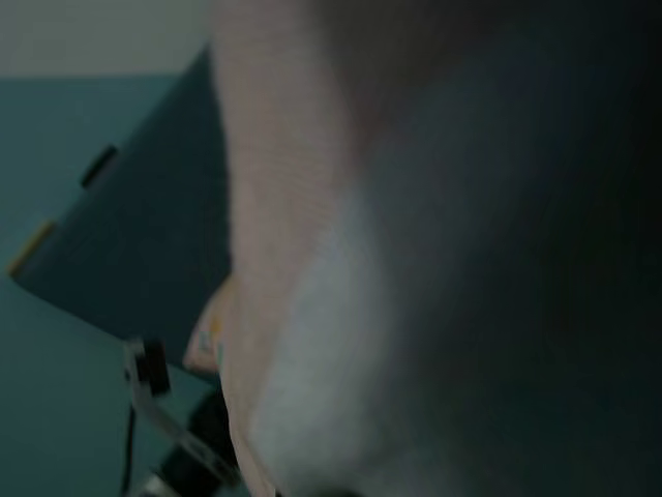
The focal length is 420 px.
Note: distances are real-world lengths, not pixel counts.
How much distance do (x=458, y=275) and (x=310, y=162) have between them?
1.17 inches

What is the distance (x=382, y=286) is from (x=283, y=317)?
18 millimetres

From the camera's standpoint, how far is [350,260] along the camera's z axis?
2.50 inches

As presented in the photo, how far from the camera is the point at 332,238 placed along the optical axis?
66 mm

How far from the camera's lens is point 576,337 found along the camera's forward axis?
55 mm

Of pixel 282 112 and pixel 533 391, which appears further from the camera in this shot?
pixel 282 112

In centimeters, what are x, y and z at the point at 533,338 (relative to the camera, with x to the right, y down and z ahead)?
(2.7, 1.3, 5.6)

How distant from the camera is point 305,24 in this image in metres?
0.07

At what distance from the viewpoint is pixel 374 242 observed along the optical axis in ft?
0.20

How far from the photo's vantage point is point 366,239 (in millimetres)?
62

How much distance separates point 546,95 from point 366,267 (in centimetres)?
3.4

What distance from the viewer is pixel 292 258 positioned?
70 millimetres

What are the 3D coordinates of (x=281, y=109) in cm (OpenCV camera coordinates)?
(-1.0, -2.6, 8.1)

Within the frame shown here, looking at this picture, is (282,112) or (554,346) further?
(282,112)

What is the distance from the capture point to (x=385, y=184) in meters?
0.06

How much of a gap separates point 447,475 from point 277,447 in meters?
0.03

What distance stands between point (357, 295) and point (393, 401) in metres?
0.02

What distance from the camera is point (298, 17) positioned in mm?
74

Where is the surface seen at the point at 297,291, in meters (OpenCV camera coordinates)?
(-0.005, 0.008, 0.068)
